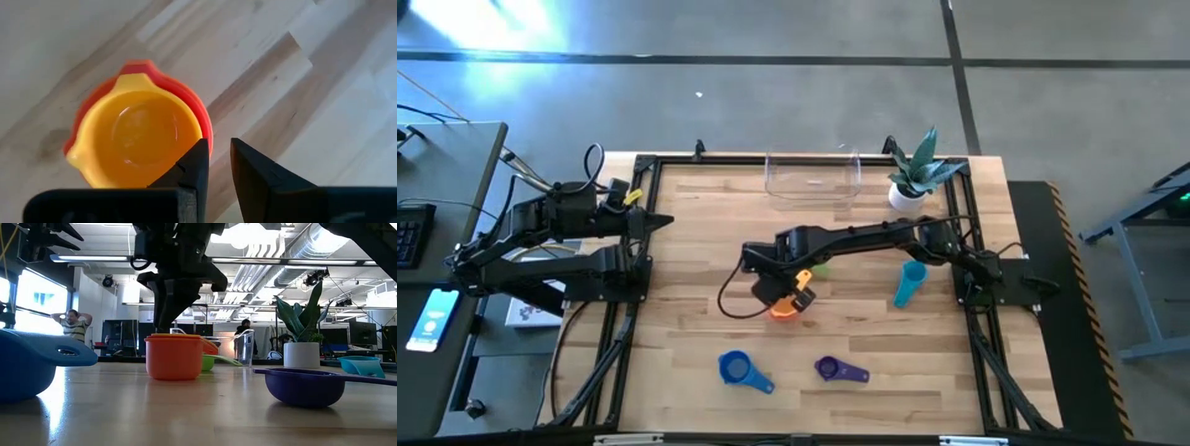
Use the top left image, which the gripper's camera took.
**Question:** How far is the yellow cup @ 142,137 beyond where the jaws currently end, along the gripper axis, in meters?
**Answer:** 0.036

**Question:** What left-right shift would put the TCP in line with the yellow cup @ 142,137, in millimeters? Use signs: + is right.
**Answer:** -55

